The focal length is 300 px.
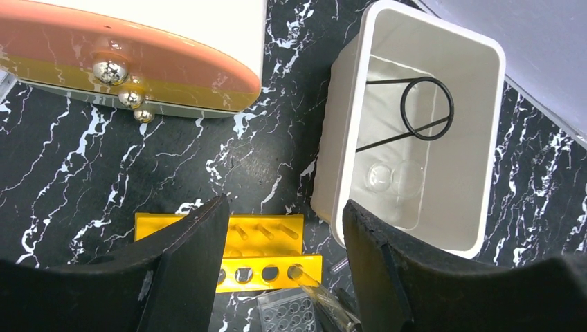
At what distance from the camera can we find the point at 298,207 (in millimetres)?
463

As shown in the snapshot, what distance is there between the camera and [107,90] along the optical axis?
0.893ft

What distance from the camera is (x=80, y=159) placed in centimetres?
37.8

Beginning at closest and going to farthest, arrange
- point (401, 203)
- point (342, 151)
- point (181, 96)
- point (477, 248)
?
point (181, 96), point (342, 151), point (477, 248), point (401, 203)

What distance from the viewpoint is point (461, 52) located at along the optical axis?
40.3cm

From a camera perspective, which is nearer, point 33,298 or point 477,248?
point 33,298

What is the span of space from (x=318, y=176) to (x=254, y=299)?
0.206m

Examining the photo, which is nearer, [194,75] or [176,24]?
[176,24]

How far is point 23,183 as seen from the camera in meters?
0.361

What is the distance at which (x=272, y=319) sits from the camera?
0.444m

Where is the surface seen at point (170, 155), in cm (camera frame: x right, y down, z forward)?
(-16.1, -1.9, 40.9)

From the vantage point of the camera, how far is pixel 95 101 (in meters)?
0.334

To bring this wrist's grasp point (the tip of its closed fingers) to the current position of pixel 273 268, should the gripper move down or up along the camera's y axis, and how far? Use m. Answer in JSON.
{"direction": "down", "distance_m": 0.102}

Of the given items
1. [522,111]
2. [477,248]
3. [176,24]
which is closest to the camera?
[176,24]

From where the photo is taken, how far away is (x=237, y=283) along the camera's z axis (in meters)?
0.345

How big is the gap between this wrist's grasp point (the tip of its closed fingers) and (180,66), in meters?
0.133

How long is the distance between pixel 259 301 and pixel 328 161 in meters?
0.229

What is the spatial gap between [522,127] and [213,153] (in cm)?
61.3

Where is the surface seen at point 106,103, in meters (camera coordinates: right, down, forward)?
(-0.207, -0.075, 0.339)

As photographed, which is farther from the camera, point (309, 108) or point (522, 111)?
point (522, 111)

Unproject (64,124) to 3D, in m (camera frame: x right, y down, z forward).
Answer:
(-0.282, -0.057, 0.373)

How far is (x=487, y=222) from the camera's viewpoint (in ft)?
1.886

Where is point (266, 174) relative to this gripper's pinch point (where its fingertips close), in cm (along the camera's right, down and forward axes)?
(-3.0, -0.9, 29.8)

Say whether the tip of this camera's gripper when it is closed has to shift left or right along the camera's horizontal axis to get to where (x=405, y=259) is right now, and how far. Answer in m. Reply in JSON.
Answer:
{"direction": "right", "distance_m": 0.032}

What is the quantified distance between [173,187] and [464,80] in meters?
0.444

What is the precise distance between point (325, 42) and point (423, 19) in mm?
161

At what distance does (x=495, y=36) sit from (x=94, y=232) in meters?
0.724
